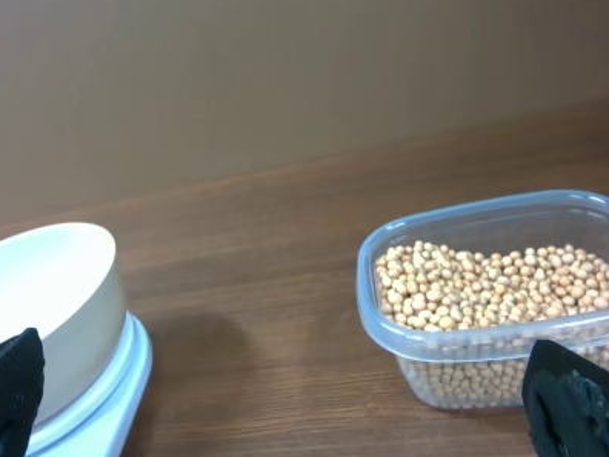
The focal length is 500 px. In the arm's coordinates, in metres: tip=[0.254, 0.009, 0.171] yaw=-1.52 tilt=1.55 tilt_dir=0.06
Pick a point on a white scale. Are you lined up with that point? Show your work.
White scale: at (86, 428)
Where the gripper would land, going straight down: below the picture
Error right in the picture ~ -0.167 m
Error up in the picture ~ 0.134 m
Picture right, in the arm's axes = (cos(yaw), sin(yaw)) = (cos(-1.52), sin(-1.52)) = (0.051, -0.999)
Picture up, in the arm's axes = (-sin(yaw), cos(yaw)) = (0.999, 0.051)
Move = error right * picture right + error up * picture up = -0.167 * (0.051, -0.999) + 0.134 * (0.999, 0.051) = (0.125, 0.174) m
Goal = tip + move = (0.254, 0.009) + (0.125, 0.174) = (0.379, 0.183) m
Length of the move = sqrt(0.125**2 + 0.174**2) = 0.214 m
Lined up (within 0.02 m)? 0.214 >= 0.02, so no
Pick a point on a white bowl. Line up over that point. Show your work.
White bowl: at (39, 280)
Where the gripper would land, going straight down: below the picture
Error right in the picture ~ -0.234 m
Error up in the picture ~ 0.245 m
Picture right, in the arm's axes = (cos(yaw), sin(yaw)) = (cos(-1.52), sin(-1.52)) = (0.051, -0.999)
Picture up, in the arm's axes = (-sin(yaw), cos(yaw)) = (0.999, 0.051)
Move = error right * picture right + error up * picture up = -0.234 * (0.051, -0.999) + 0.245 * (0.999, 0.051) = (0.233, 0.246) m
Goal = tip + move = (0.254, 0.009) + (0.233, 0.246) = (0.487, 0.255) m
Length of the move = sqrt(0.233**2 + 0.246**2) = 0.339 m
Lined up to begin with (within 0.02 m)? 0.339 >= 0.02, so no
